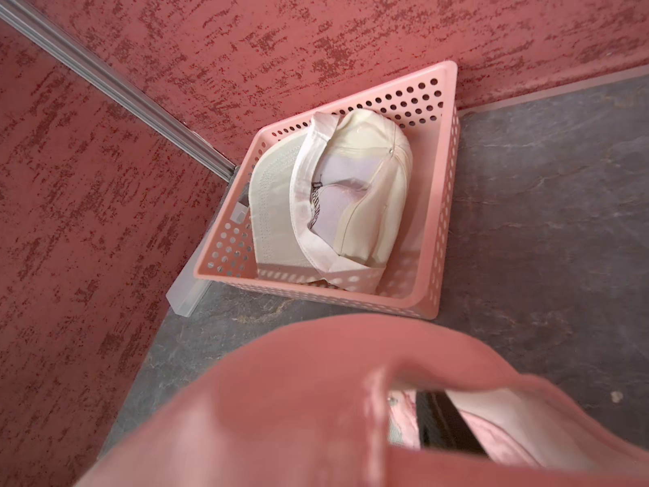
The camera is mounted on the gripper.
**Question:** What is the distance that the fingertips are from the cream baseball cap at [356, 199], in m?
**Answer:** approx 0.203 metres

